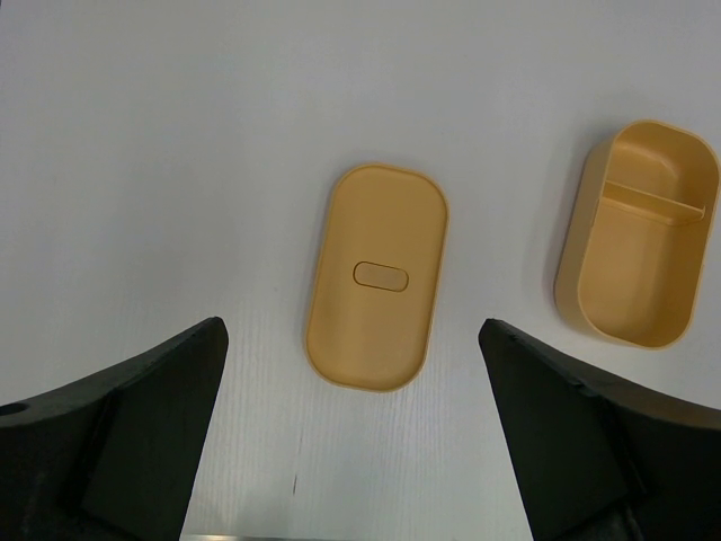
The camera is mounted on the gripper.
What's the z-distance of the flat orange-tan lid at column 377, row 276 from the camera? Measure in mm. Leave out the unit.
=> 368
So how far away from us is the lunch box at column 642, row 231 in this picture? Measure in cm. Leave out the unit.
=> 39.7
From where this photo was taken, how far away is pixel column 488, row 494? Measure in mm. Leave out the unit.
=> 367
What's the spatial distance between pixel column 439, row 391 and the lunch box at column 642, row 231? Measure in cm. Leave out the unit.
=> 23.6
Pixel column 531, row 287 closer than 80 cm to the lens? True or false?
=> true
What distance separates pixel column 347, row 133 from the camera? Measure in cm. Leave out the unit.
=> 38.1
